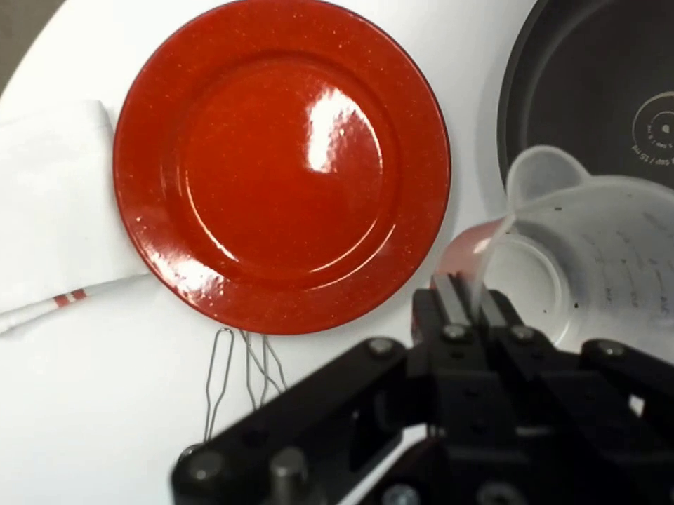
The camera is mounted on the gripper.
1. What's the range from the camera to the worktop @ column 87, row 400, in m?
Estimated at 0.459 m.
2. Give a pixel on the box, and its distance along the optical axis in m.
I don't see any box in this image.
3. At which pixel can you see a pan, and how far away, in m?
column 606, row 78, 0.412 m
